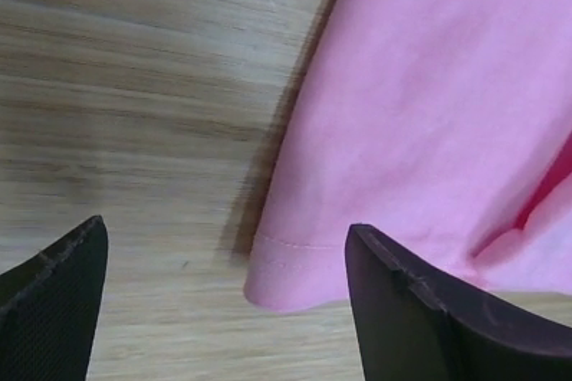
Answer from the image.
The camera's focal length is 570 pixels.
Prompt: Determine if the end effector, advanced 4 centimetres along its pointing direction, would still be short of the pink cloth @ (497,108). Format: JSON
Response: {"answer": true}

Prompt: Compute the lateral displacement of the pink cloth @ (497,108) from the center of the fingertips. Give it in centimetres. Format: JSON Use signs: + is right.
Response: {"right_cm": 9.2}

